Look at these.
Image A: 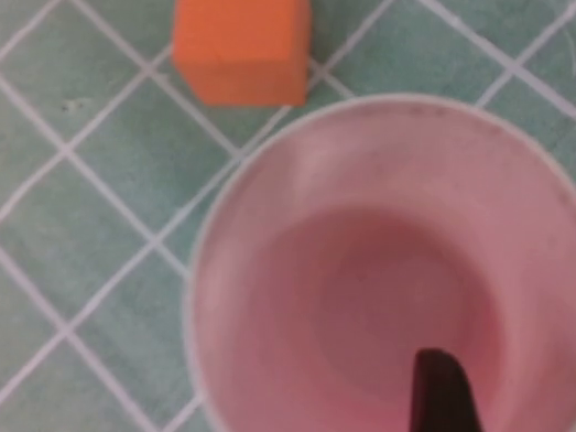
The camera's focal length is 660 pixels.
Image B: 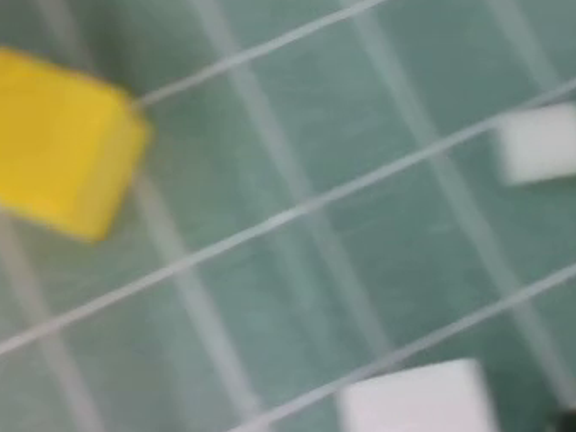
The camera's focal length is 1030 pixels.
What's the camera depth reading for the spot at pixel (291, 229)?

30.1 centimetres

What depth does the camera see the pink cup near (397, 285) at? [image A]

20.4 centimetres

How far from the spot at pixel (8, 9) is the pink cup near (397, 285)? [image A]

18.4 centimetres

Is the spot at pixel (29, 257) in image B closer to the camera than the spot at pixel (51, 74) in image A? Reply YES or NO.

NO

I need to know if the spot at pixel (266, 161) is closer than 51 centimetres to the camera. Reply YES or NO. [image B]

YES

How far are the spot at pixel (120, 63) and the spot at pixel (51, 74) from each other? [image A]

2.7 centimetres

